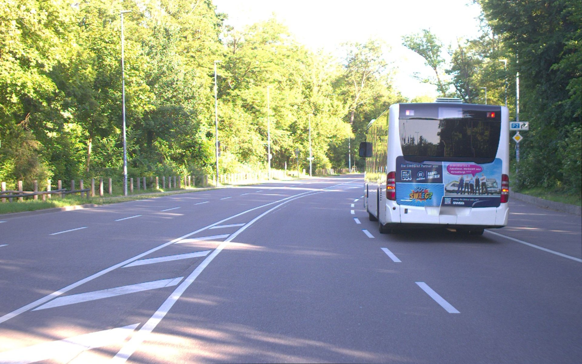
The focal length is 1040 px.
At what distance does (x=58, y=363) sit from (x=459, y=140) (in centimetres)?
1356

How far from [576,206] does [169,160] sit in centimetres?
3806

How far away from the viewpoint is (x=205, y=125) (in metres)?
77.7

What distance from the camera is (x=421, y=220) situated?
2064 cm

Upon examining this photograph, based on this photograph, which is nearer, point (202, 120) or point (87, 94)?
point (87, 94)

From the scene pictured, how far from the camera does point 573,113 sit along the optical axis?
148ft

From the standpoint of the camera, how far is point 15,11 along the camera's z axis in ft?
109

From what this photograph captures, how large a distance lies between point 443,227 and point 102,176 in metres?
39.7

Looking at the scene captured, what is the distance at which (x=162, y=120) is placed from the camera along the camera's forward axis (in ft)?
235

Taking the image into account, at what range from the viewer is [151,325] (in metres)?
10.4

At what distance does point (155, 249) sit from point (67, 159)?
33.4m

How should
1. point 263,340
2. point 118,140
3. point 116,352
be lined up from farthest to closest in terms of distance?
point 118,140 > point 263,340 > point 116,352

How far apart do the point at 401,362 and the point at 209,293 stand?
4.99 meters

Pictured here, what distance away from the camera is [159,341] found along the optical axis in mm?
9449

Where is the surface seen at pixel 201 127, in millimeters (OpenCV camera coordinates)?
(-6563, -3813, 77984)

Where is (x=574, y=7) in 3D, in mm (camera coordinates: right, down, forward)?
(12511, -7430, 45530)

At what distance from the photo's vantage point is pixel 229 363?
8412 millimetres

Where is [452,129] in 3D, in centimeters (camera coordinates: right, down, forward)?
(324, -96, 2057)

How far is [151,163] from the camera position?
232ft

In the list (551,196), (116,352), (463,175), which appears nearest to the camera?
(116,352)

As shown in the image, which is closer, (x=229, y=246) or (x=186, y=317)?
(x=186, y=317)

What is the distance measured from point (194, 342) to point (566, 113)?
125 ft

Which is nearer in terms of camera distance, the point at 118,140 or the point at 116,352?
the point at 116,352
